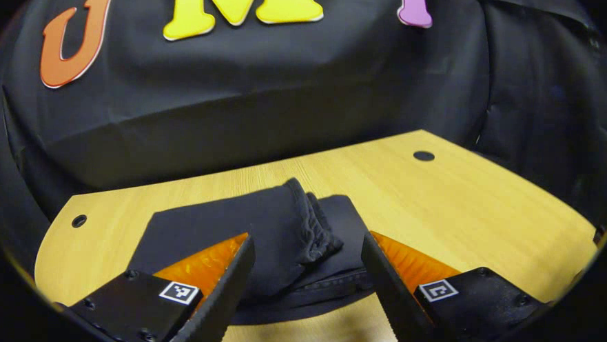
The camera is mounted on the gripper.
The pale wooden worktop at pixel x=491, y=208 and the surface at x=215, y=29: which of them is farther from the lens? surface at x=215, y=29
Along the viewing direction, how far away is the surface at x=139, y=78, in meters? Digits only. 0.345
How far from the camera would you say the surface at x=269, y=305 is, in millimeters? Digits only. 186
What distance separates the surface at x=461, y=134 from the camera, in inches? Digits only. 26.4
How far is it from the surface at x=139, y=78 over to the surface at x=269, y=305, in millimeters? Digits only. 523
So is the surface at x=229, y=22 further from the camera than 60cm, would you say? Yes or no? No.
